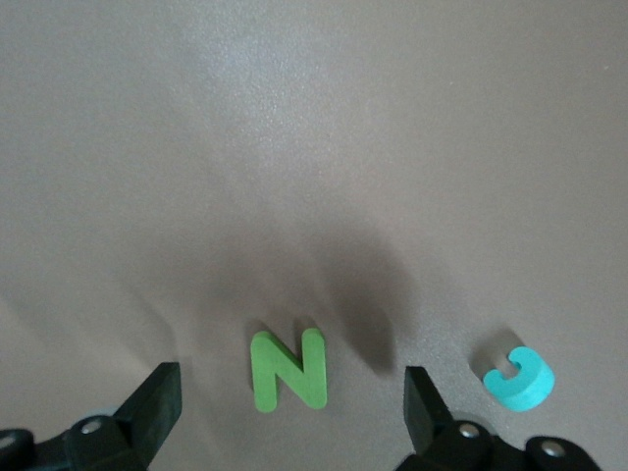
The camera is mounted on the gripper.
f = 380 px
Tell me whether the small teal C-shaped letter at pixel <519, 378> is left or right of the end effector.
right

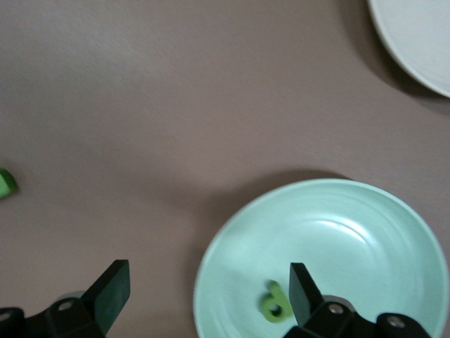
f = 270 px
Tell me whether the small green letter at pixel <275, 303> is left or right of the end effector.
right

